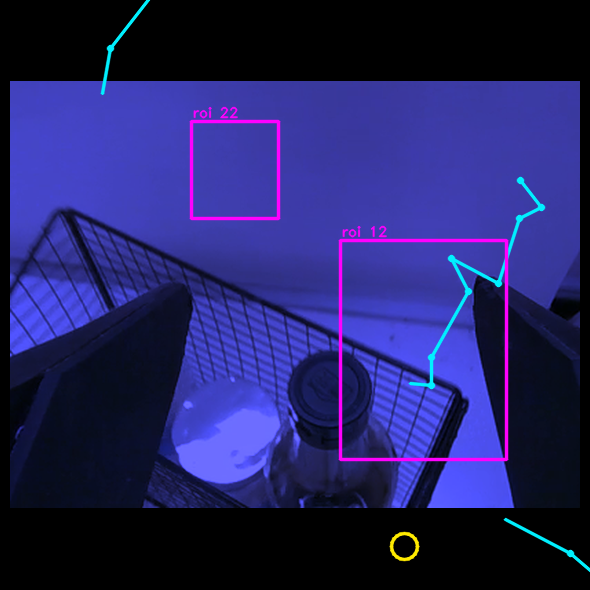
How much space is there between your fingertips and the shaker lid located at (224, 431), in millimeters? 173
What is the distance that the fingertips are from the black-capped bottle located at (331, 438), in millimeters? 78
